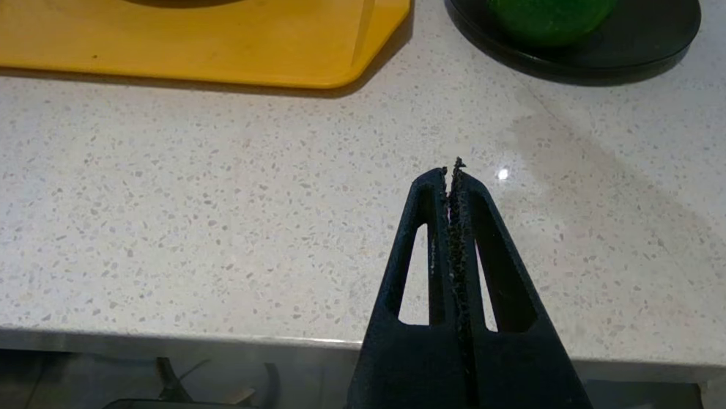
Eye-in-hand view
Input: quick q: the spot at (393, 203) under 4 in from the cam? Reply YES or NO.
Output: NO
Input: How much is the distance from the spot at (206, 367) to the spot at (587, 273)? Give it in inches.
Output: 8.1 in
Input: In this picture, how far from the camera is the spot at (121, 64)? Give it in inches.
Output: 13.3 in
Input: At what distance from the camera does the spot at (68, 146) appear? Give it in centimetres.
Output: 30.5 cm
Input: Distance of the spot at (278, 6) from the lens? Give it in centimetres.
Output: 38.1 cm
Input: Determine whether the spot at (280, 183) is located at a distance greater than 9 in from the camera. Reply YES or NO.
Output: YES
